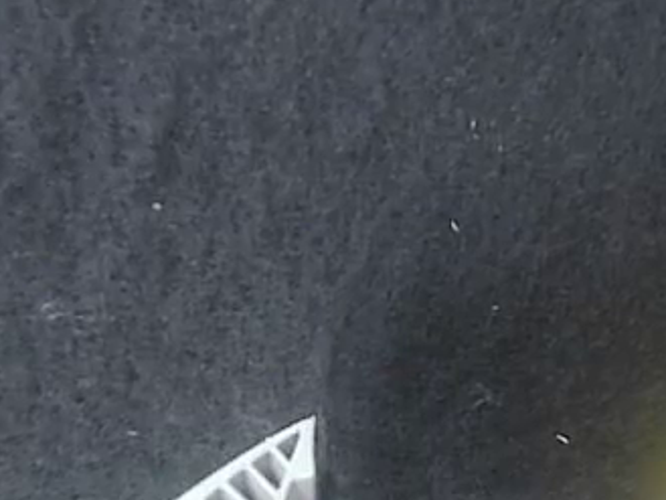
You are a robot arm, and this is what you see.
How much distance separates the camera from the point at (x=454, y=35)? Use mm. 128 millimeters
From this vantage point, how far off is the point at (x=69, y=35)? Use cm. 13.2 centimeters
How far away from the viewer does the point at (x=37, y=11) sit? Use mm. 132 millimeters
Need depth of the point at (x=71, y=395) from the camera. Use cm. 13.7 centimeters
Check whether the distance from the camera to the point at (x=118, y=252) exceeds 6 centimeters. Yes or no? yes
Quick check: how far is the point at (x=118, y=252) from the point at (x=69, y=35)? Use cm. 3.0 centimeters
